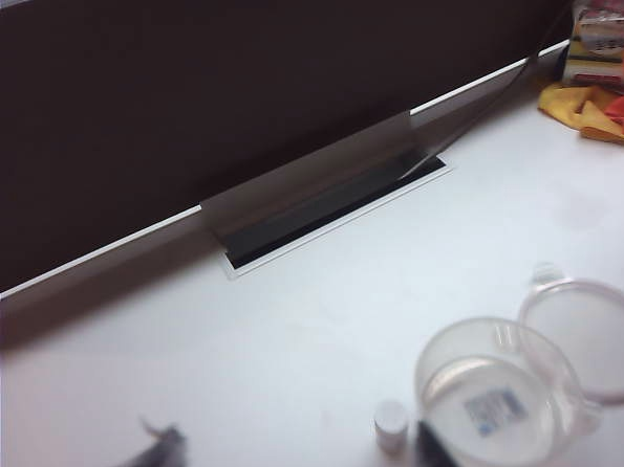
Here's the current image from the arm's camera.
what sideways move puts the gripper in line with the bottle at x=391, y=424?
Probably 51 mm to the right.

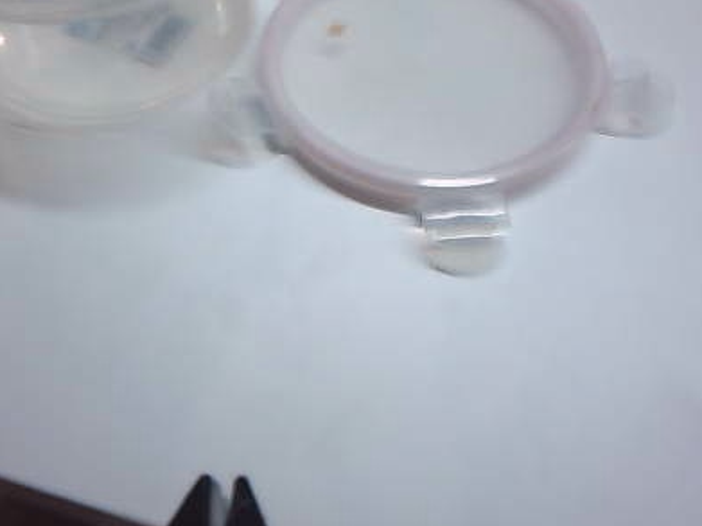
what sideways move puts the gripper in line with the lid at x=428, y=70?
Probably 65 mm to the right.

